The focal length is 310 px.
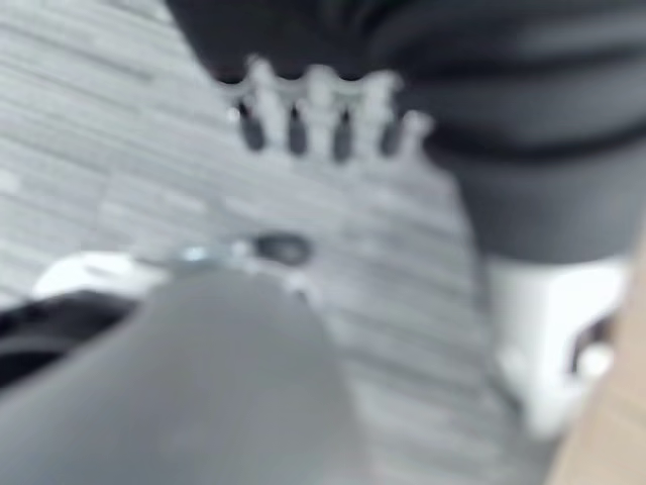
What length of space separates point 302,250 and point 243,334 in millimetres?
489

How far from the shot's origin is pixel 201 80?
58.4 centimetres

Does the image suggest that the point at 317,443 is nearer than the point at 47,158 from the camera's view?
Yes

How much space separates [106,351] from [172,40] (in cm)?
66.5

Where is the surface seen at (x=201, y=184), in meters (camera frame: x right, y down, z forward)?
(-0.248, -0.147, 0.611)

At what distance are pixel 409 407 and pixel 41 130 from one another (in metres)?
0.942

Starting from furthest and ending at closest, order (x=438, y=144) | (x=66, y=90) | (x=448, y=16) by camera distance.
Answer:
(x=66, y=90) > (x=438, y=144) > (x=448, y=16)

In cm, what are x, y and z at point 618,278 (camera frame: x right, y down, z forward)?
(14.2, 0.9, 15.5)

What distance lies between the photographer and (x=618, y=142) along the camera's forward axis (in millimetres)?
91

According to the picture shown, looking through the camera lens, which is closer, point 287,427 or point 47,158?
point 287,427

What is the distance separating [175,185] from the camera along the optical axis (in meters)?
0.604

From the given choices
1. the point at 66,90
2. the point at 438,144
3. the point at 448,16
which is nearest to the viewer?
the point at 448,16

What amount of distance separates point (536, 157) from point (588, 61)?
28mm

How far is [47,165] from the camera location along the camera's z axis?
58.6 centimetres

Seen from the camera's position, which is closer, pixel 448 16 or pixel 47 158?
pixel 448 16

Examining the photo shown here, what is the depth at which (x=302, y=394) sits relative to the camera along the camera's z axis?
136mm

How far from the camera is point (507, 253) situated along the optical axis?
5.44 inches

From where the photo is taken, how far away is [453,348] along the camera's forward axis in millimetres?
733

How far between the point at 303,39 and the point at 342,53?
11mm

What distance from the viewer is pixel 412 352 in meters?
0.730

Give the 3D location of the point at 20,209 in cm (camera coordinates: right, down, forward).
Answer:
(-57.9, -9.6, 58.9)

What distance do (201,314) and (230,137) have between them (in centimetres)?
53.1

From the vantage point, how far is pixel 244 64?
0.099 m
